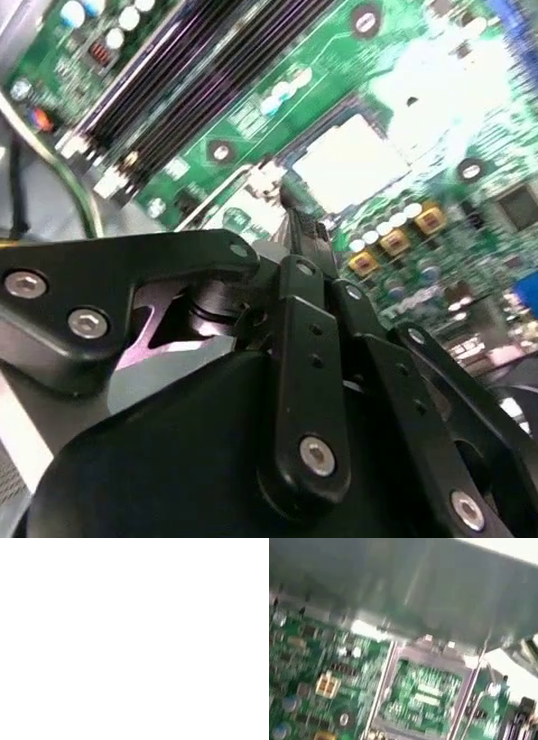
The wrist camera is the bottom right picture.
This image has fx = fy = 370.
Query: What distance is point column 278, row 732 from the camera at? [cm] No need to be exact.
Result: 20 cm
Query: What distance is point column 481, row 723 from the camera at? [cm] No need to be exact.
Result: 21 cm
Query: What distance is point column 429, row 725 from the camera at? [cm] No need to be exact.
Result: 21 cm
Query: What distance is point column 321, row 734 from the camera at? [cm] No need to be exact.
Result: 20 cm
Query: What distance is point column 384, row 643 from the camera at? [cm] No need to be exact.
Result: 22 cm
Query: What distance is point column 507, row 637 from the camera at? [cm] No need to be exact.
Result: 15 cm
